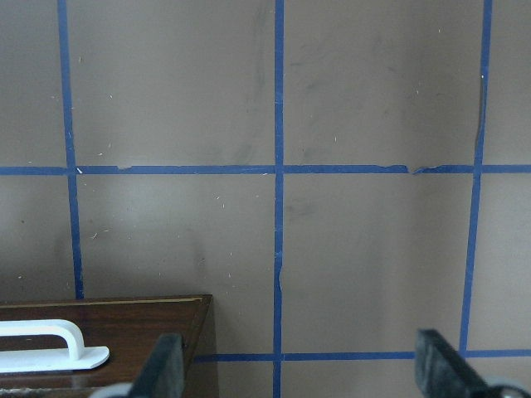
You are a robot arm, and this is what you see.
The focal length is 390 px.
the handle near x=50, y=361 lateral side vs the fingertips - left
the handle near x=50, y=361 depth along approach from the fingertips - 17 centimeters
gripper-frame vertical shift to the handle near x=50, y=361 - down: 10 centimeters
